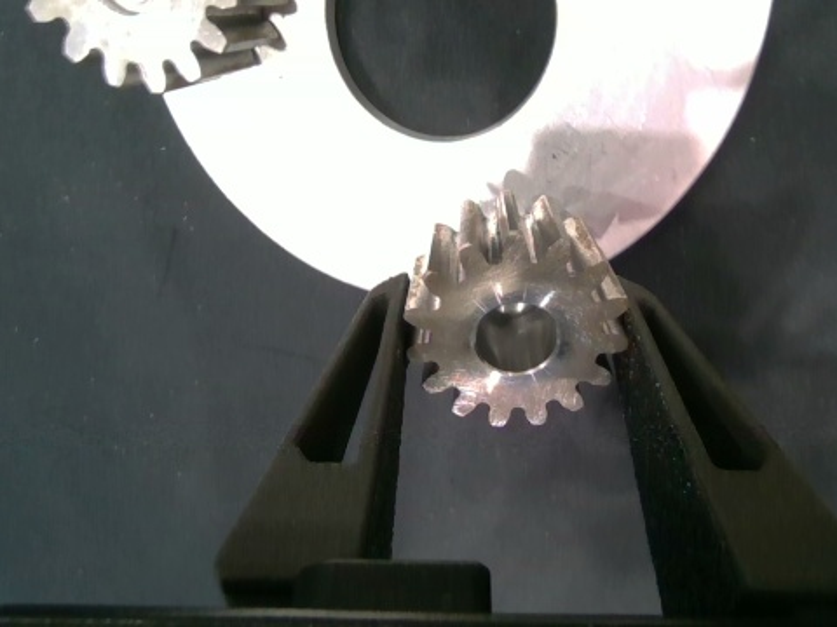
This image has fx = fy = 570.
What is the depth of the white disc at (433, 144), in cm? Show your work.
True size ~ 12.7 cm
Edges: (189, 144), (719, 144)
Apparent size = 719 - 189 = 530 px
Distance from the camera = focal length * true size / apparent size = 570 * 12.7 / 530 = 13.7 cm
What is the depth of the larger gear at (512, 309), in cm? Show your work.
True size ~ 4.0 cm
Edges: (407, 305), (621, 315)
Apparent size = sqrt((621 - 407)**2 + (315 - 305)**2) = 214 px
Distance from the camera = focal length * true size / apparent size = 570 * 4.0 / 214 = 10.7 cm
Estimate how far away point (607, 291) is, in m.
0.10
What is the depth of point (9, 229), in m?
0.16
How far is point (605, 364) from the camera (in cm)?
11.6
